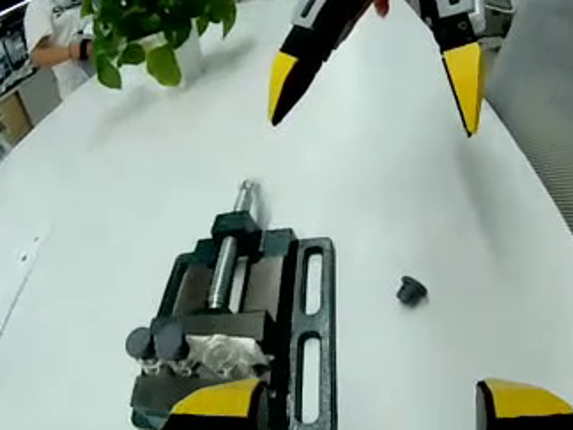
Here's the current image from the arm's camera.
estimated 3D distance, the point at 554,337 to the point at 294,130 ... 36.5 cm
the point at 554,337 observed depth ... 17.7 cm
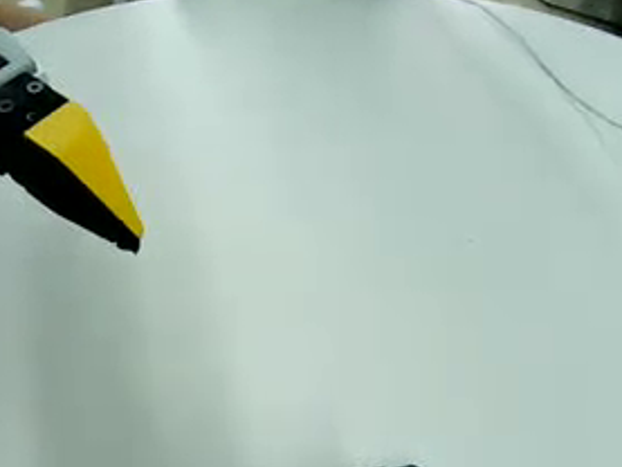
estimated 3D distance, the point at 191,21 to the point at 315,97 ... 17.3 cm
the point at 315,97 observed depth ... 35.4 cm
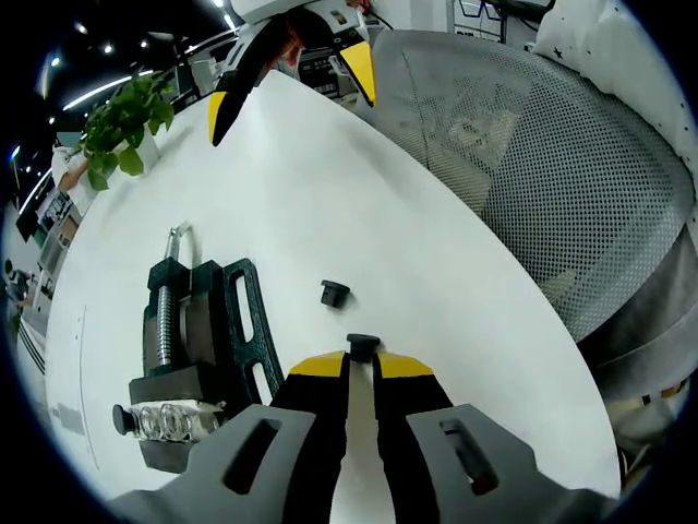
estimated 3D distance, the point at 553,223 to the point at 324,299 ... 19.8 cm
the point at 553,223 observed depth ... 14.4 cm
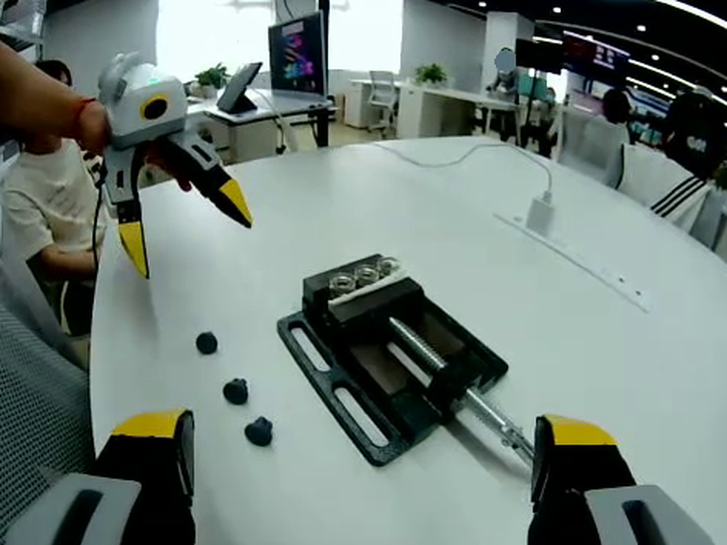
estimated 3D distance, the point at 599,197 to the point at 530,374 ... 68.4 cm
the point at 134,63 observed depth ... 19.5 cm
